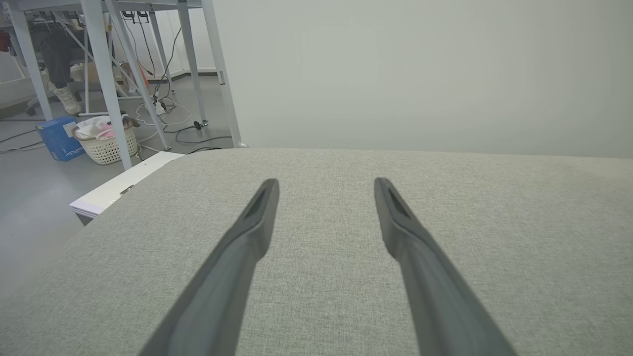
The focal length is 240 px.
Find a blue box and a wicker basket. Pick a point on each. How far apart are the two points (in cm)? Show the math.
Blue box: at (65, 147), depth ≈ 118.3 cm
Wicker basket: at (102, 149), depth ≈ 110.5 cm
Gap across the image ≈ 28.1 cm
Depth gap = 118.3 − 110.5 = 7.8 cm
Total distance = √(gap across the image² + depth gap²) = √(28.1² + 7.8²) = 29.2 cm
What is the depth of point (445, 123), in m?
0.60
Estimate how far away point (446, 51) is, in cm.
51.3
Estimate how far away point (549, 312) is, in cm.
18.0
